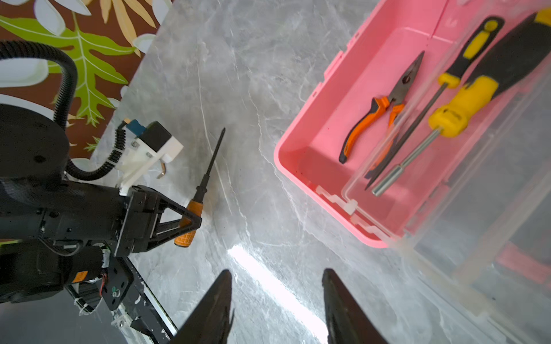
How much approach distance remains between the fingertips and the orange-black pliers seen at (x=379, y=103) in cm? 19.6
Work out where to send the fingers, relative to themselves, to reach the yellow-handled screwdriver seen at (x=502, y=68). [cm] right: 17.7; up: 8.7; forward: 10.3
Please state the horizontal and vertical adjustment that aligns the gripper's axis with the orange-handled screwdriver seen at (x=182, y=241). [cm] left: 13.3; down: 12.8
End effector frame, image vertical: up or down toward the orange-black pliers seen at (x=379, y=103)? up
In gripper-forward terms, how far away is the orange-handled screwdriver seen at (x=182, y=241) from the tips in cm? 15.1
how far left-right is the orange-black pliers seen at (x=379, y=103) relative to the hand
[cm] right: 13.8
